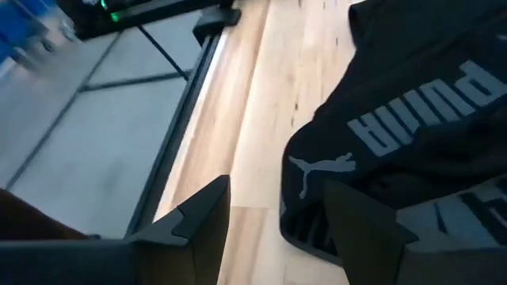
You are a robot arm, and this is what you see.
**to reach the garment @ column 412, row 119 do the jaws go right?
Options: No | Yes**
Yes

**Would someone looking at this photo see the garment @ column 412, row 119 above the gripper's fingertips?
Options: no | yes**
yes

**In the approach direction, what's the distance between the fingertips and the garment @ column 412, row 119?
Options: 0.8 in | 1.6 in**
0.8 in

